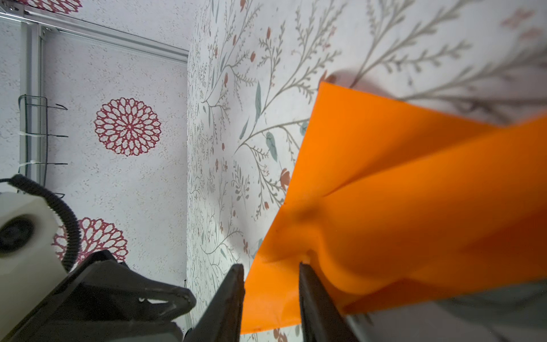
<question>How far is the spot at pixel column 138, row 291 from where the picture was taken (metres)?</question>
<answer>0.14 metres.</answer>
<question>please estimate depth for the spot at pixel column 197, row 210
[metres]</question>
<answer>0.43 metres.</answer>
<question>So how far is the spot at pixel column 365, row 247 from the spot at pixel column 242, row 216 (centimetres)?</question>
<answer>13 centimetres.</answer>
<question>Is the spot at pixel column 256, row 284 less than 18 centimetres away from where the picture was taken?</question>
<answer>Yes.</answer>
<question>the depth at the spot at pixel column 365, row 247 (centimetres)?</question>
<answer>6 centimetres.</answer>
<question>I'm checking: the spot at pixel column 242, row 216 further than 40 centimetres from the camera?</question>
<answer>No.</answer>
